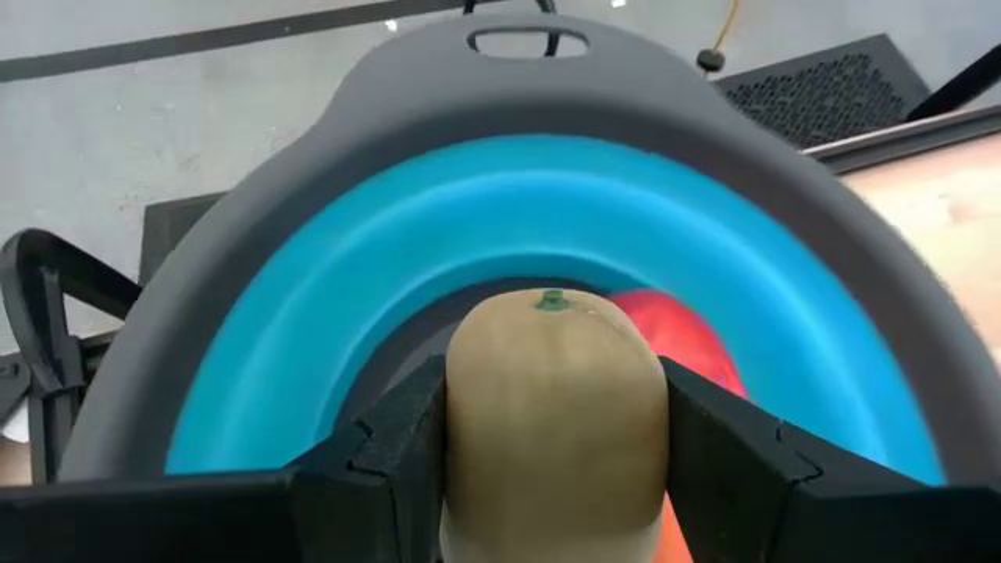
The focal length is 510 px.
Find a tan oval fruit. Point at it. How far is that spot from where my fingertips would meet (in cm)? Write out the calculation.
Where the fingertips would meet: pixel (551, 375), depth ≈ 11.0 cm
Tan oval fruit: pixel (551, 398), depth ≈ 8.4 cm
Ahead = object depth - fingertip depth = 8.4 - 11.0 = -2.6 cm
Right of the fingertips ≈ -0.2 cm
Down from the fingertips ≈ -0.1 cm
Distance = sqrt(ahead^2 + right^2 + down^2) = sqrt((-2.6)^2 + (-0.2)^2 + (-0.1)^2) = 2.6 cm
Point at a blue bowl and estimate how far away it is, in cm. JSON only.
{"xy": [313, 360], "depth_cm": 13.1}
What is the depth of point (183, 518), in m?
0.04
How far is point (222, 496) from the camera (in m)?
0.04
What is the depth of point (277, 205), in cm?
11.5
